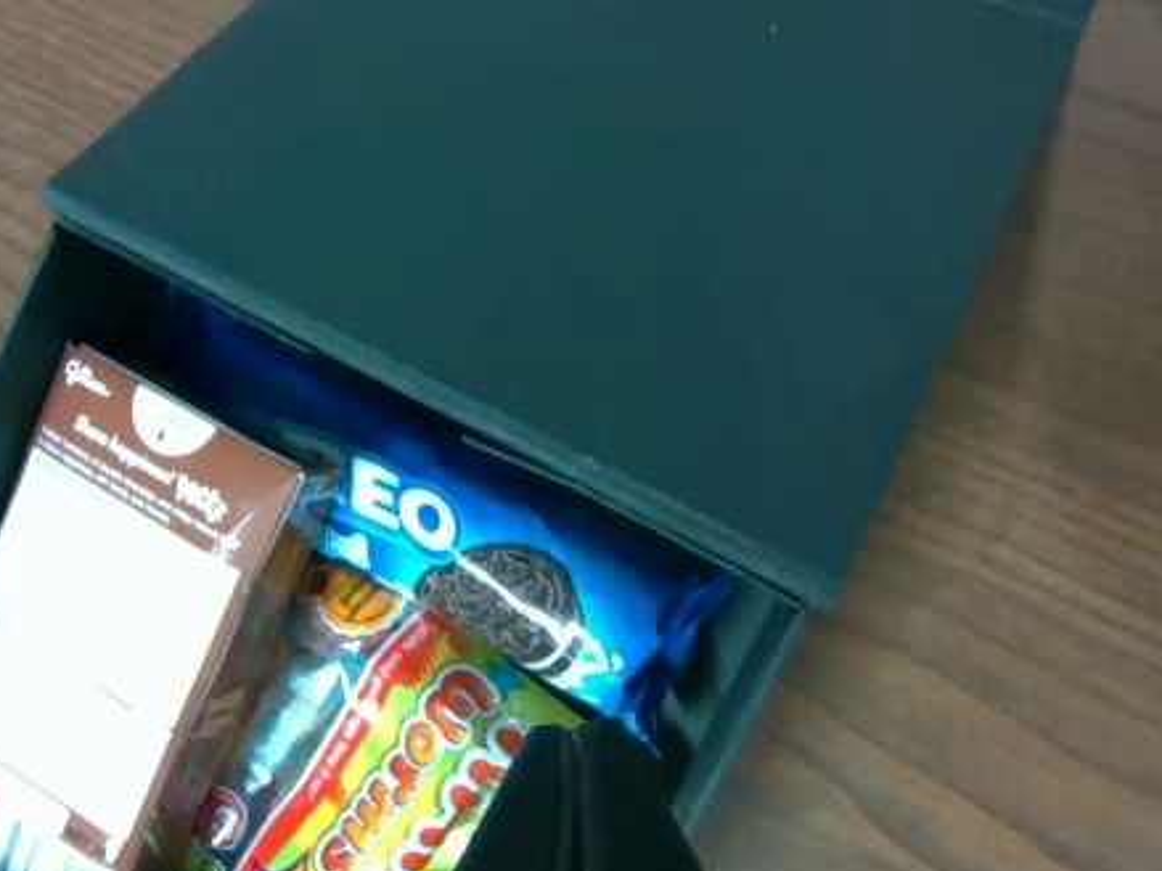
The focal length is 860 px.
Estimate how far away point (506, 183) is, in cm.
20.3
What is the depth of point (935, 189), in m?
0.204
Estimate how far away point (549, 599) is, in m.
0.207
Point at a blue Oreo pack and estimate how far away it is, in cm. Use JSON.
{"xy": [591, 599], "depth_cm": 20.5}
